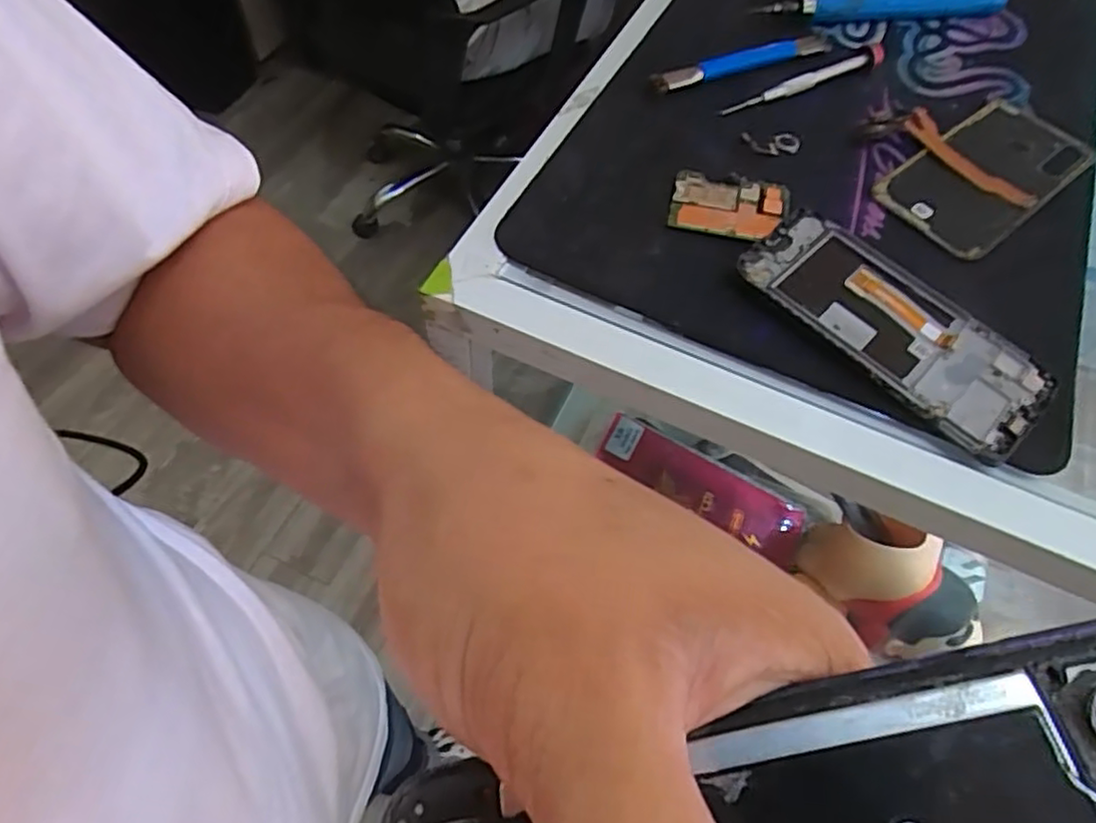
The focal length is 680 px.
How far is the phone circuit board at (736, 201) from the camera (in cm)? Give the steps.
Edge pixels: (671, 195), (786, 215)
Real span across the view ≈ 6.6 cm
Span in pixels = √((786 − 671)² + (215 − 195)²) = 117 px
Distance = focal length × real span ÷ span in pixels = 680 × 6.6 ÷ 117 = 38.4 cm
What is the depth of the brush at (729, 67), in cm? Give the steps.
Edge pixels: (652, 84), (826, 40)
Real span across the view ≈ 11.9 cm
Span in pixels = √((826 − 652)² + (84 − 40)²) = 179 px
Distance = focal length × real span ÷ span in pixels = 680 × 11.9 ÷ 179 = 45.2 cm
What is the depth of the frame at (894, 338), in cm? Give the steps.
Edge pixels: (763, 239), (1031, 429)
Real span across the view ≈ 16.5 cm
Span in pixels = √((1031 − 763)² + (429 − 239)²) = 329 px
Distance = focal length × real span ÷ span in pixels = 680 × 16.5 ÷ 329 = 34.1 cm
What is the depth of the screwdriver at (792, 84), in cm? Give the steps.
Edge pixels: (719, 112), (884, 51)
Real span across the view ≈ 11.5 cm
Span in pixels = √((884 − 719)² + (112 − 51)²) = 176 px
Distance = focal length × real span ÷ span in pixels = 680 × 11.5 ÷ 176 = 44.4 cm
